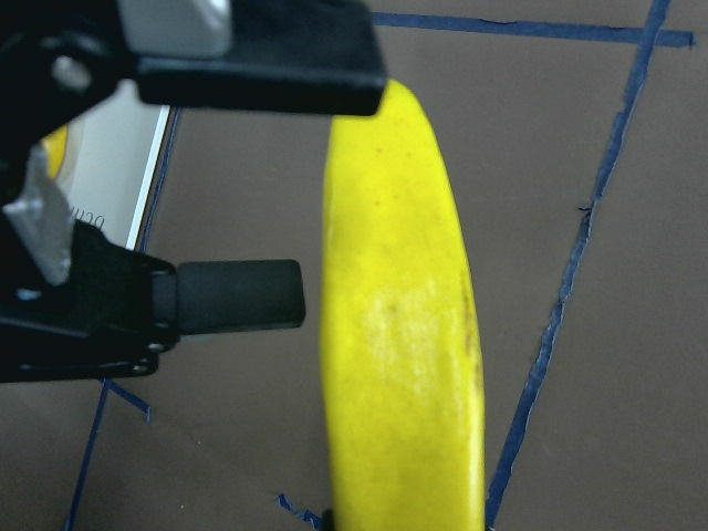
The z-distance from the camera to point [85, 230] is 13.2 cm.
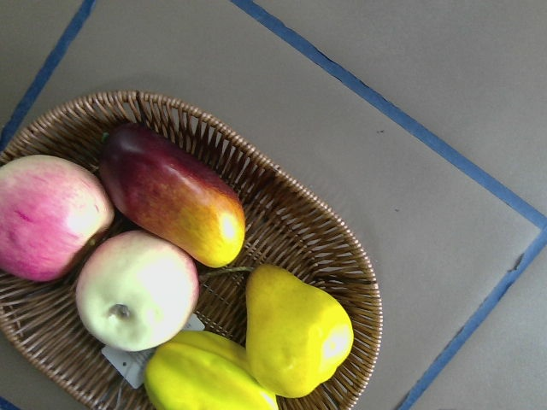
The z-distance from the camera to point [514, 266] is 32.2 cm.
